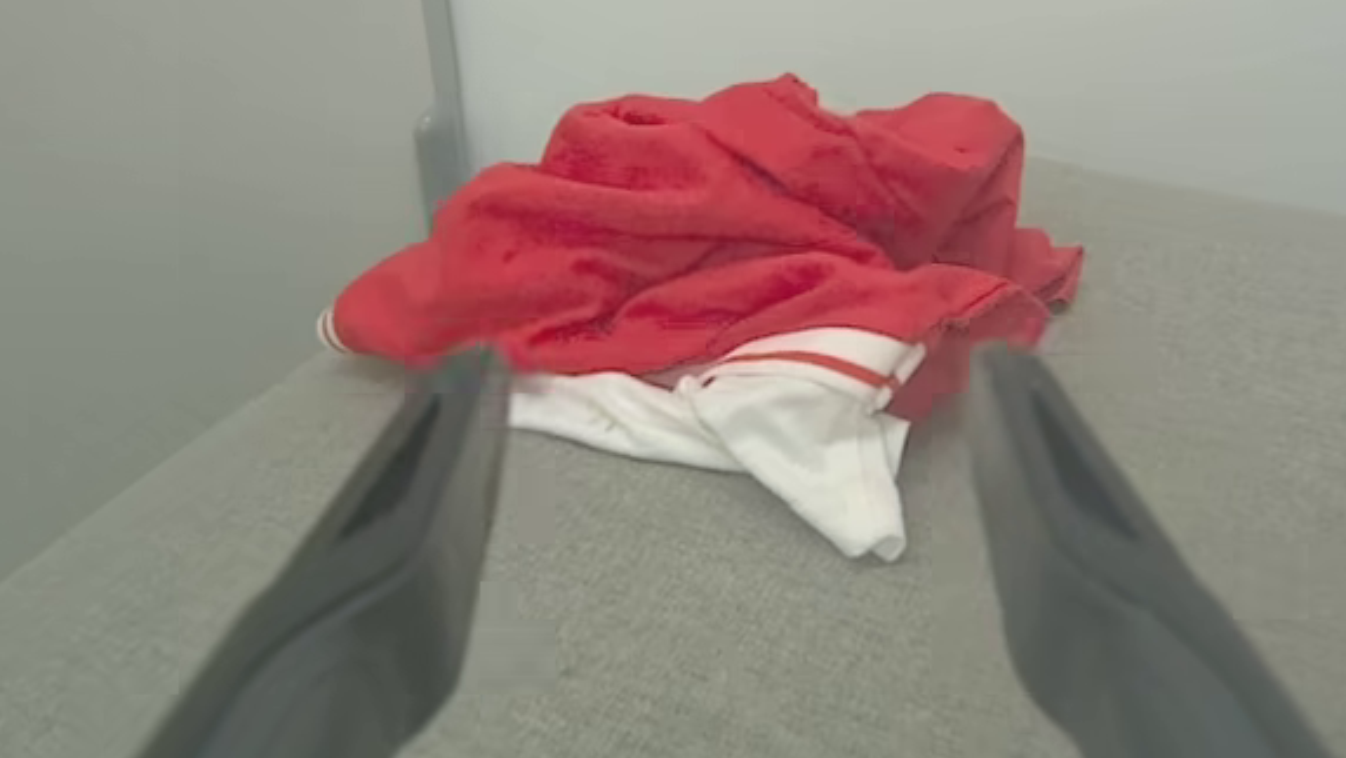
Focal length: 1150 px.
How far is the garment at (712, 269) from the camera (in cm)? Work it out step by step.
Physical size ≈ 12.2 cm
Edges: (640, 457), (787, 77)
Size in the image = √((787 - 640)² + (457 - 77)²) = 407 px
Distance from the camera = focal length · physical size / size in the image = 1150 · 12.2 / 407 = 34.5 cm
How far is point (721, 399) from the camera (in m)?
0.312
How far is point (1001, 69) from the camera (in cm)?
74.2
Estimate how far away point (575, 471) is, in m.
0.335
